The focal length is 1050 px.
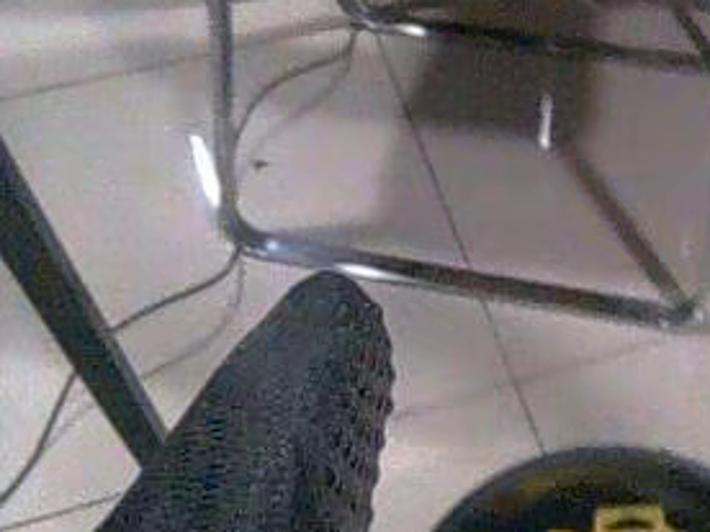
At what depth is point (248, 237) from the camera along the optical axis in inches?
39.69

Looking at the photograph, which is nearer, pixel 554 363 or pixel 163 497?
pixel 163 497

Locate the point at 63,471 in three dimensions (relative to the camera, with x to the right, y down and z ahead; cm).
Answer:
(-23.8, 17.0, 91.0)

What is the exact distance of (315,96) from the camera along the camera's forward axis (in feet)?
3.740

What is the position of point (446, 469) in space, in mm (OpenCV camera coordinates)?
(76, 169, 872)

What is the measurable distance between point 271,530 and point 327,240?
957 mm

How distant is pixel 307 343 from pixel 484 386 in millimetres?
839

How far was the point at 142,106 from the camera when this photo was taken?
1.148 meters

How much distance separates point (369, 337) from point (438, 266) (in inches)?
35.16

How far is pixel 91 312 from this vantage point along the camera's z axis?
0.604m

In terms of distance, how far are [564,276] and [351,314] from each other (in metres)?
0.897

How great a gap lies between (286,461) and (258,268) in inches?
36.95

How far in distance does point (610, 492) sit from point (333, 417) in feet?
1.907

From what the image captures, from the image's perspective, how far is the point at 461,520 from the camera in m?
0.591

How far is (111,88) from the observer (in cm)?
116.9

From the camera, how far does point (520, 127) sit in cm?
108.3

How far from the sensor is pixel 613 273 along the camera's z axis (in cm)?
96.4

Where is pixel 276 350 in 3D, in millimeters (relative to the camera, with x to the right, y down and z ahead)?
(-6, 7, 84)

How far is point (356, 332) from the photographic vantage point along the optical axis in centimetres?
9.2
